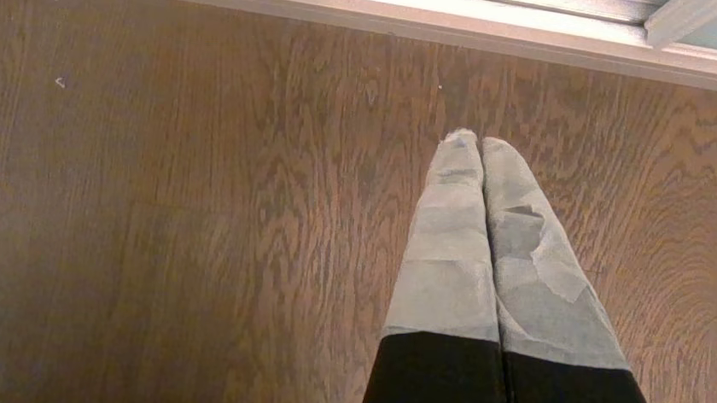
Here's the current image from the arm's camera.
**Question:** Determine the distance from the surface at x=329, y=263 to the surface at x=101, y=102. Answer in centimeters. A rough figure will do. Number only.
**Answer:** 31

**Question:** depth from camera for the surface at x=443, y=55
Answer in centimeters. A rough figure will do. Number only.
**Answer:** 61

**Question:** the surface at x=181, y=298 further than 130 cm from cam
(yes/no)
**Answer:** No

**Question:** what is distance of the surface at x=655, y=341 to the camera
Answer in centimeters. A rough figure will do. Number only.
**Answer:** 60

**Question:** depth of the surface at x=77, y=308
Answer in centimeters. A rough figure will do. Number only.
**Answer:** 65

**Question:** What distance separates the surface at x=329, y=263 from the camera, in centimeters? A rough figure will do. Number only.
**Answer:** 62

